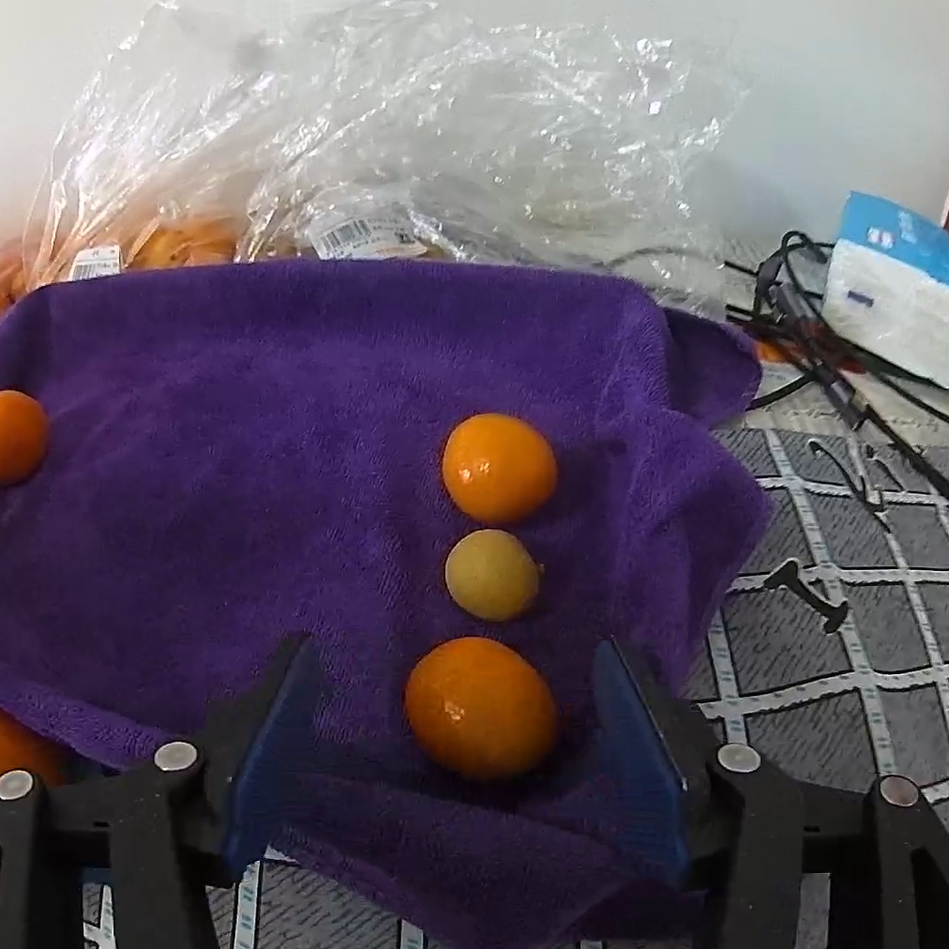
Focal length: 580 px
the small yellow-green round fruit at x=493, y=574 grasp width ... 2.6 cm
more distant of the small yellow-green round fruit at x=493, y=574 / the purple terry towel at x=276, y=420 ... the purple terry towel
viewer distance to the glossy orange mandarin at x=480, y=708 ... 11.9 cm
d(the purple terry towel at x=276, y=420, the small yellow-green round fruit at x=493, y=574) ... 11.6 cm
